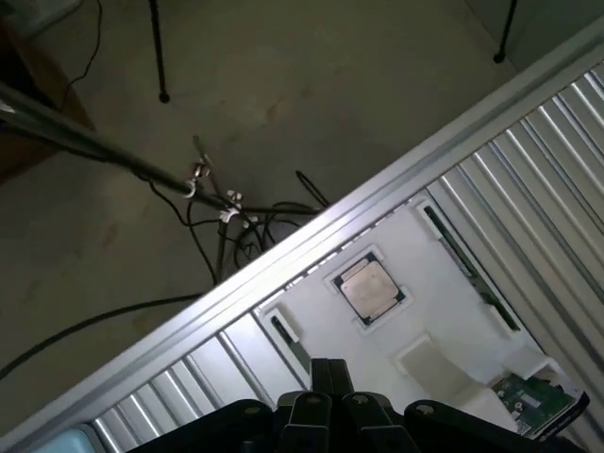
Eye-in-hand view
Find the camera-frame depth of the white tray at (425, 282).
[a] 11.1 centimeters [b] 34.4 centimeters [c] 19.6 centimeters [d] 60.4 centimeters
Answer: b
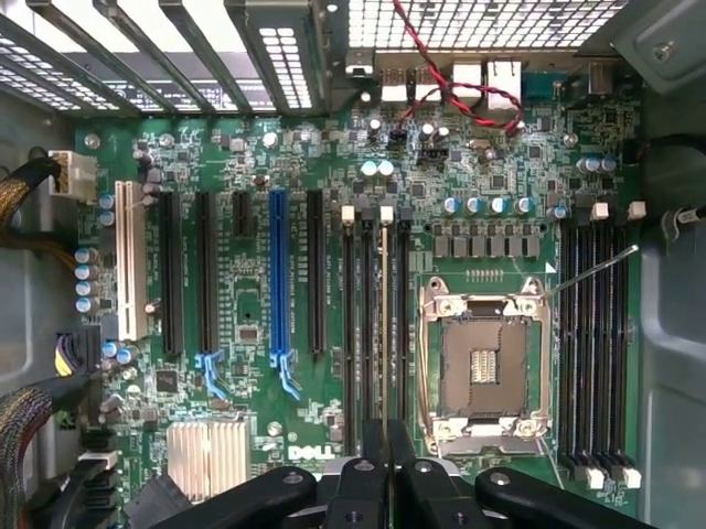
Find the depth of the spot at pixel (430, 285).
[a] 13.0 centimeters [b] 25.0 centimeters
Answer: b
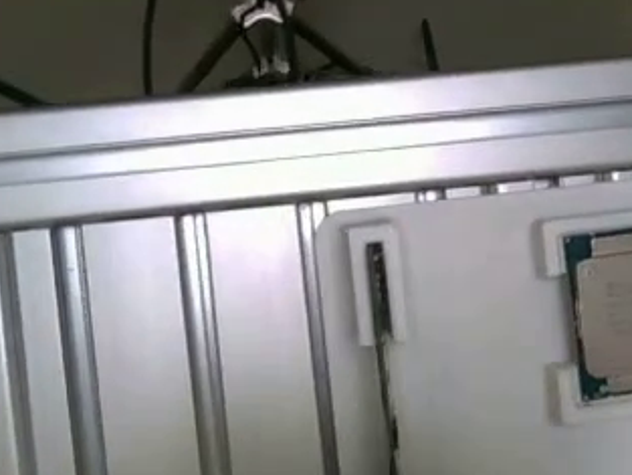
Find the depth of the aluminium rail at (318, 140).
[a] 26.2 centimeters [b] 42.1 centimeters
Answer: a
